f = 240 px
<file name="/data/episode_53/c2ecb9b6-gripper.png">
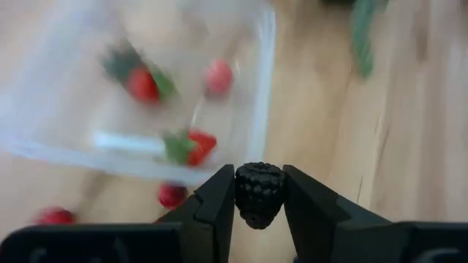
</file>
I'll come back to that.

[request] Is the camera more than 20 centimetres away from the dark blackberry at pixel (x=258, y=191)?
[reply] Nope.
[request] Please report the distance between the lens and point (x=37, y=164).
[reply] About 21.0 centimetres.
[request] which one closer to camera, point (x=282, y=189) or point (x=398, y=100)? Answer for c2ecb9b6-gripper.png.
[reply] Point (x=282, y=189).
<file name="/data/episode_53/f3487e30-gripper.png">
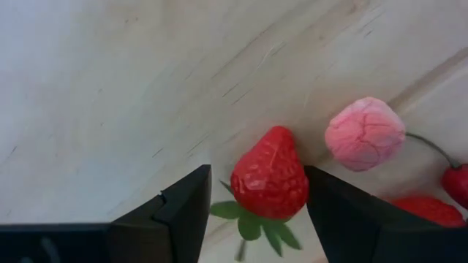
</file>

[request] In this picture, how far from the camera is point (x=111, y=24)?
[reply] About 9.9 centimetres.
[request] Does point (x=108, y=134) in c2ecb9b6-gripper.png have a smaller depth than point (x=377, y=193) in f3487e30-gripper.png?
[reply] Nope.
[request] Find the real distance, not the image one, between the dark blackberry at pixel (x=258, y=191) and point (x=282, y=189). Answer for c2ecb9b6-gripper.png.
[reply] About 1.0 centimetres.
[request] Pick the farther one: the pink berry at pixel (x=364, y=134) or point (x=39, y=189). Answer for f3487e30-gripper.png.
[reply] Point (x=39, y=189).
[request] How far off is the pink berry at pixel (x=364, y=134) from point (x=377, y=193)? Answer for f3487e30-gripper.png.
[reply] About 4.7 centimetres.
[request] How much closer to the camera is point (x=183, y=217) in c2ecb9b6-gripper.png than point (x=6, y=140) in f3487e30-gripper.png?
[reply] 7.4 centimetres.
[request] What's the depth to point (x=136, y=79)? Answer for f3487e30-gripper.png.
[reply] About 10.8 centimetres.
